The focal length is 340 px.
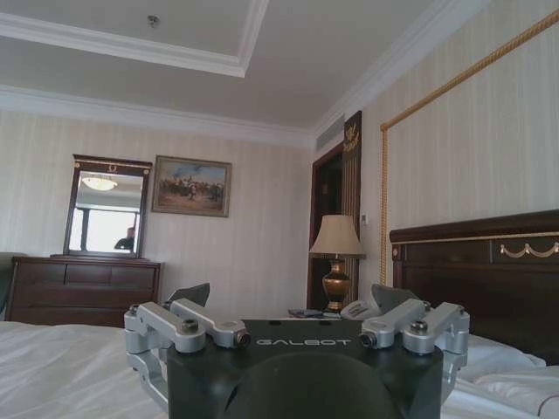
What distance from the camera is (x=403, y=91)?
7.619 feet

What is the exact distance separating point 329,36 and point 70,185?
2.767m

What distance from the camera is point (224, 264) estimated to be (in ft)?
11.961

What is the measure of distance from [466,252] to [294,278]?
92.50 inches

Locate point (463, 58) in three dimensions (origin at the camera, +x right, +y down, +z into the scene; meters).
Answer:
(0.999, -0.823, 1.806)

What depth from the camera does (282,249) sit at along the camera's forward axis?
12.540ft

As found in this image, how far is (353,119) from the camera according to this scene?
2.991m

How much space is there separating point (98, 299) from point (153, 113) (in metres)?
1.955

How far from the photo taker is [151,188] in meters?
3.548

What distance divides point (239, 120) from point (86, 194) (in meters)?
1.758

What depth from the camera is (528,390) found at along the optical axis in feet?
3.087

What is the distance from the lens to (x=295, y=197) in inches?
155.06

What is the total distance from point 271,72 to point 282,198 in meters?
1.463

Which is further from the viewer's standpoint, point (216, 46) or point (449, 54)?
point (216, 46)

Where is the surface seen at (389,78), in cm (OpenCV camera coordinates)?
(84.4, -99.3, 253.3)

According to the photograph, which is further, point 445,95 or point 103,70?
point 103,70

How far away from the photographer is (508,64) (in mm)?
1532

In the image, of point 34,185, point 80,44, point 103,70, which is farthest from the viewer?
point 34,185

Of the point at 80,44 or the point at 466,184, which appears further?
the point at 80,44

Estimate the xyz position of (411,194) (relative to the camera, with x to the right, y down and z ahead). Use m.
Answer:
(0.852, -0.113, 2.137)

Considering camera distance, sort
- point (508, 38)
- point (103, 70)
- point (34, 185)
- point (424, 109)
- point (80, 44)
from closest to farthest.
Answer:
1. point (508, 38)
2. point (424, 109)
3. point (80, 44)
4. point (103, 70)
5. point (34, 185)

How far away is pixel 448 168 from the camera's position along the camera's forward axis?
1.845 meters

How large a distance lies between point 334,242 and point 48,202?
9.068 feet
